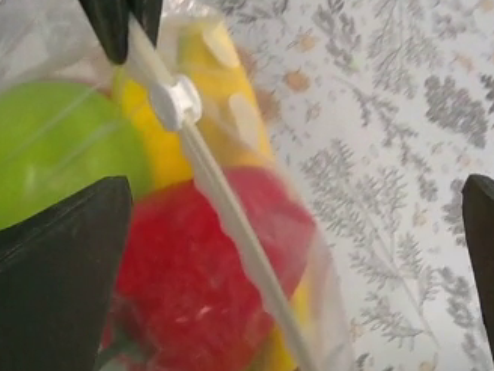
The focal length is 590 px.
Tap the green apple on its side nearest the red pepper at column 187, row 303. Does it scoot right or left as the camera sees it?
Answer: left
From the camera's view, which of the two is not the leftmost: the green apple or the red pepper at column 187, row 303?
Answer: the red pepper
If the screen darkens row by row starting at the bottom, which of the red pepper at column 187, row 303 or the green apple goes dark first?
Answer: the red pepper
